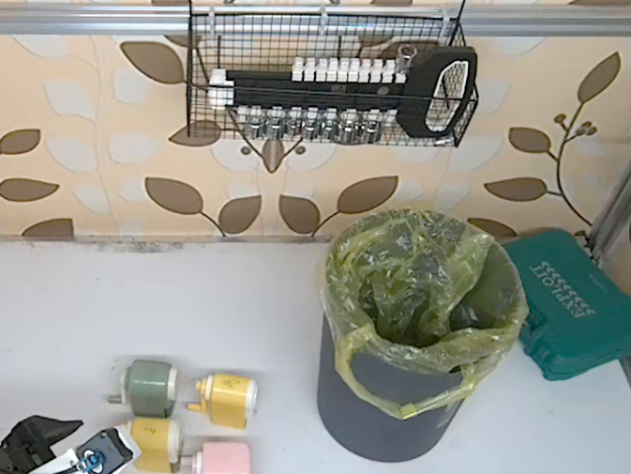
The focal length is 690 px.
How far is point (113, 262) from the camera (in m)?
1.22
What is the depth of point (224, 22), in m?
0.92
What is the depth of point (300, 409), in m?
1.01
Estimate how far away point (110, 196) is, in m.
1.19
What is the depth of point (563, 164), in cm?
114.0
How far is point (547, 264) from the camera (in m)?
1.12
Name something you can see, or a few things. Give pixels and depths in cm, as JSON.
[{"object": "socket set holder black", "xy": [424, 93], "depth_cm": 84.8}, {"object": "green plastic bin liner", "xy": [417, 303], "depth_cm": 90.5}, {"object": "grey trash bin", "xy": [376, 432], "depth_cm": 98.0}, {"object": "green plastic tool case", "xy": [582, 316], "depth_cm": 105.6}]
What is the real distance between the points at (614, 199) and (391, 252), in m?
0.56
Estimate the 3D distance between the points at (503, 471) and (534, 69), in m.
0.57
